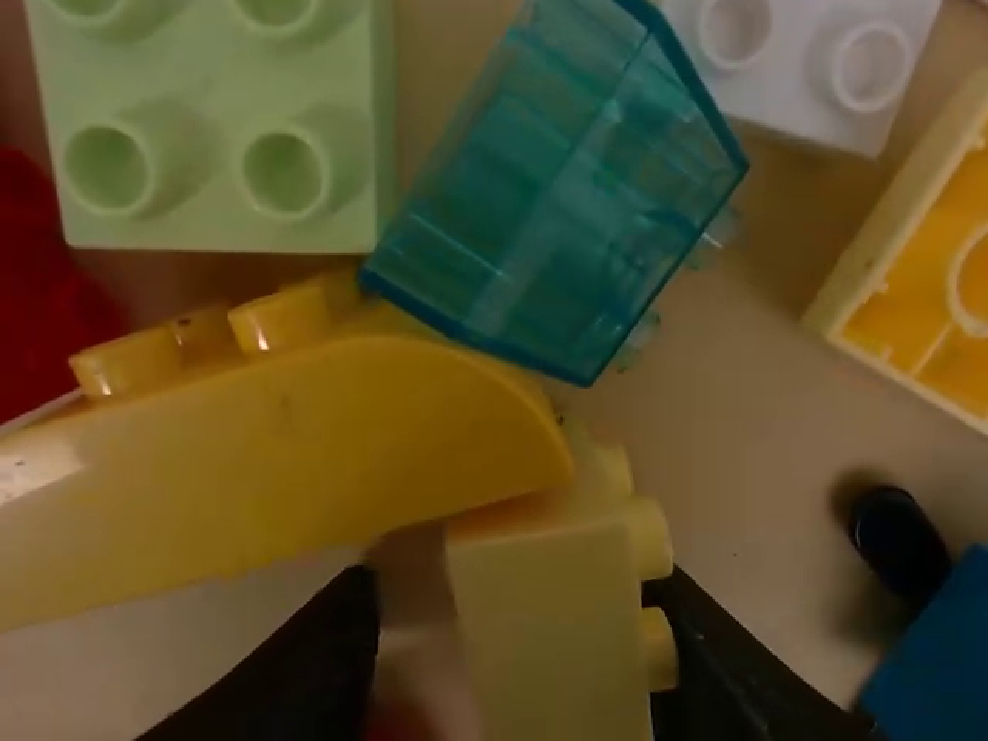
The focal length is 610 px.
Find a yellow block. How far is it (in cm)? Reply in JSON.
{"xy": [218, 456], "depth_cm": 5.8}
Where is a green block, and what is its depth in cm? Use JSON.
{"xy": [218, 124], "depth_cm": 5.9}
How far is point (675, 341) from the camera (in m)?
0.090
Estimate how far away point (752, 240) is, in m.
0.086
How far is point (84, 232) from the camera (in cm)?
6.1
